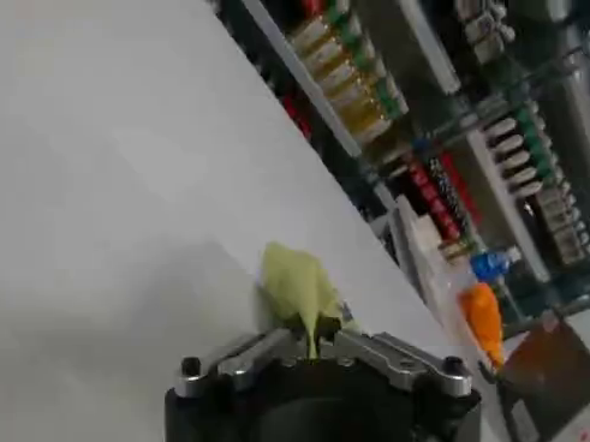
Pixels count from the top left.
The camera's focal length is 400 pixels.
**Question:** How far does pixel (195, 66) lie from the point of view of this shot? Reply in plain English.
**Answer:** The depth is 36.4 cm.

**Question:** How far does pixel (522, 369) lie from the point of view of this shot? Reply in plain English.
**Answer:** The depth is 98.9 cm.

**Question:** How far does pixel (580, 248) lie from the point of view of this shot? Reply in plain English.
**Answer:** The depth is 162.1 cm.

**Question:** How far does pixel (40, 340) lie from the point of view of this shot? Reply in plain English.
**Answer:** The depth is 13.6 cm.

**Question:** How far does pixel (153, 239) lie from the point of view of this shot? Reply in plain English.
**Answer:** The depth is 20.9 cm.

